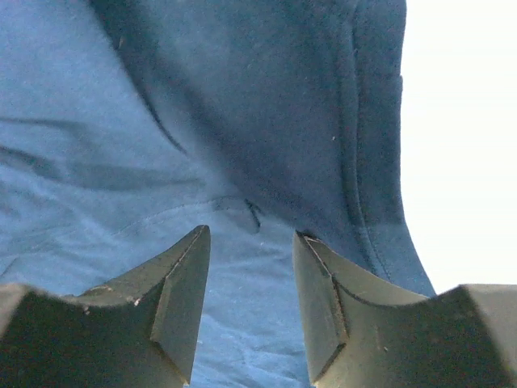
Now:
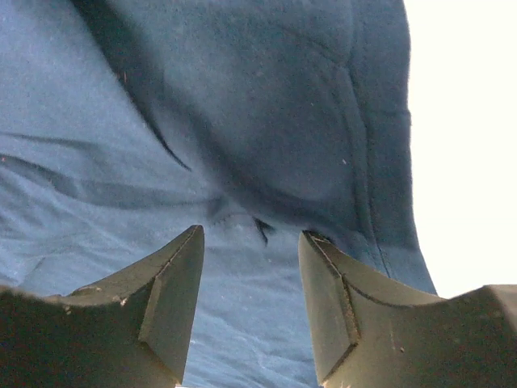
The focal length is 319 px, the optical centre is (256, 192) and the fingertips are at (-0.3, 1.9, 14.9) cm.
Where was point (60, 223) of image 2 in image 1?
[41, 212]
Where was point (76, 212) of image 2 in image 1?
[60, 198]
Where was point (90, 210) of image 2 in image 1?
[76, 194]
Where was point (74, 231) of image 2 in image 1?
[54, 223]
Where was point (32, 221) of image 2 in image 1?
[9, 212]
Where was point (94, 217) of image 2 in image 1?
[81, 202]
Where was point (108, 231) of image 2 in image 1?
[94, 218]
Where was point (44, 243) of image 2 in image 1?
[20, 238]
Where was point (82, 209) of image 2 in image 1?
[67, 194]
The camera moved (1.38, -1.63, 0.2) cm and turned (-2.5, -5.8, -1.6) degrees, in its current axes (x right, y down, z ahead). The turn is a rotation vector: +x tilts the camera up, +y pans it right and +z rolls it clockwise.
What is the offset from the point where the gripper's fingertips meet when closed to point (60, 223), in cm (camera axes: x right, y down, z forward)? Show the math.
Same point in image 1: (41, 212)
Lens distortion: small
With the camera's turn undone = (41, 212) rotated by (2.5, 5.8, 1.6) degrees = (85, 192)
Shift in y = 192 - 223 = -31 px
Pixels from centre = 192 - 192 = 0 px
Depth = (focal length · move down - pixels from centre · move ahead) / shift = (319 · (-1.63) - 0 · 0.2) / (-31) = (-519.97 - 0) / (-31) = -519.97 / (-31) = 16.8 cm
Right of the camera = (x - centre x) · depth / focal length = (60 - 256) · 16.8 / 319 = -10.3 cm
Down from the camera = (y - centre y) · depth / focal length = (223 - 192) · 16.8 / 319 = 1.6 cm
Offset = (right, down, depth) - fingertips = (-10.3, 1.6, 16.8) - (-0.3, 1.9, 14.9) = (-10.0, -0.3, 1.9) cm
Between the fingers? no
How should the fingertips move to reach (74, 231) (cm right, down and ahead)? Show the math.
Same point in image 1: (54, 223)
Lens distortion: small
With the camera's turn undone = (54, 223) rotated by (2.5, 5.8, 1.6) degrees = (97, 203)
Shift in y = 203 - 231 = -28 px
Pixels from centre = 203 - 192 = 11 px
Depth = (focal length · move down - pixels from centre · move ahead) / shift = (319 · (-1.63) - 11 · 0.2) / (-28) = (-519.97 - 2.2) / (-28) = -522.17 / (-28) = 18.6 cm
Right of the camera = (x - centre x) · depth / focal length = (74 - 256) · 18.6 / 319 = -10.6 cm
Down from the camera = (y - centre y) · depth / focal length = (231 - 192) · 18.6 / 319 = 2.3 cm
Offset = (right, down, depth) - fingertips = (-10.6, 2.3, 18.6) - (-0.3, 1.9, 14.9) = (-10.3, 0.4, 3.7) cm
Between the fingers? no
